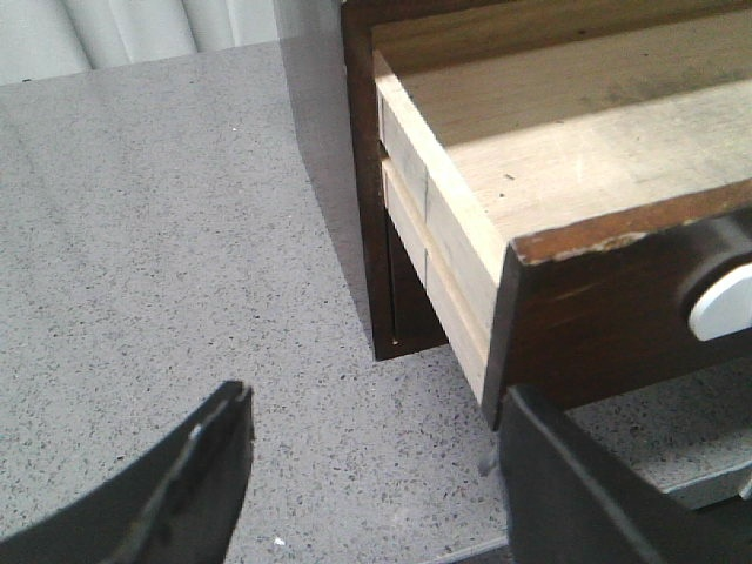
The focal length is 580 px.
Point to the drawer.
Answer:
(588, 319)
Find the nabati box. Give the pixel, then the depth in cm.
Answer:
I can't tell, because I don't see any nabati box.
